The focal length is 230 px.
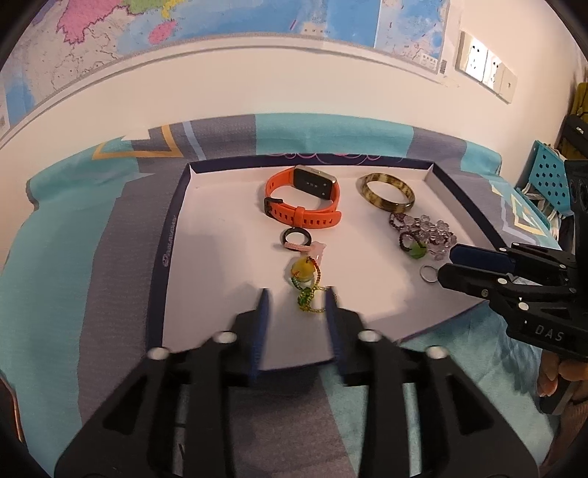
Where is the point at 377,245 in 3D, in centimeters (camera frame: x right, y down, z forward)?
(6.8, 0.7, 18.0)

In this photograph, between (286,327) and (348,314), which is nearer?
(348,314)

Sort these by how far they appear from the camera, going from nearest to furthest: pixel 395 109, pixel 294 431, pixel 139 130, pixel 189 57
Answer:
pixel 294 431, pixel 189 57, pixel 139 130, pixel 395 109

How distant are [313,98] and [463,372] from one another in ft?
1.048

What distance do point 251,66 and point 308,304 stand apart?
0.271 metres

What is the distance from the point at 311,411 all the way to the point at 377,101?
371 mm

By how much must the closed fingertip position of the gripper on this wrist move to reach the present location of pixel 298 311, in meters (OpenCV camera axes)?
(0.002, 0.012, 0.005)

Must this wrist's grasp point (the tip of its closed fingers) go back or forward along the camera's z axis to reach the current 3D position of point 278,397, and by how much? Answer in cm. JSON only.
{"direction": "back", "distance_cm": 3.0}

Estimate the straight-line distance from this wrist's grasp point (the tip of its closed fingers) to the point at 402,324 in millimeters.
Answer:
76

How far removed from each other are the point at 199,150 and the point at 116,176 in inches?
5.20

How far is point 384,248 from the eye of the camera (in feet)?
0.581

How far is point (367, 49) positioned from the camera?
0.718ft

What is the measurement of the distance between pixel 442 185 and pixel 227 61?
0.309 metres

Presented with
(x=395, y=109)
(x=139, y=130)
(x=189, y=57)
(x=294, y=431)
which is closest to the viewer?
(x=294, y=431)

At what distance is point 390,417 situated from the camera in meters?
0.041

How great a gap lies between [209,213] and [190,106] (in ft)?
0.540

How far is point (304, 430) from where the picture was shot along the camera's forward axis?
88mm

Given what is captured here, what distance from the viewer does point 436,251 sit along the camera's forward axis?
17.4cm

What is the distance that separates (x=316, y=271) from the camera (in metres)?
0.151

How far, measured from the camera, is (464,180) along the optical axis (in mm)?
287

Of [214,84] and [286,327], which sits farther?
[214,84]

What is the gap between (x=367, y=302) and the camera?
0.471 feet

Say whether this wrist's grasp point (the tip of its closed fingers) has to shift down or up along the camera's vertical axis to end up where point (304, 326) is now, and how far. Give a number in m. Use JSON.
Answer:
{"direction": "down", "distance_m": 0.019}

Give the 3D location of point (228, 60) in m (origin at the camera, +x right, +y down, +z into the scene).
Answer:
(-0.082, -0.214, 0.203)

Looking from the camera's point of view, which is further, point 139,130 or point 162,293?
point 139,130

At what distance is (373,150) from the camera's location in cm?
31.7

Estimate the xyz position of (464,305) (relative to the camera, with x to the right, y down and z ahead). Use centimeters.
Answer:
(13.9, 5.7, 14.2)
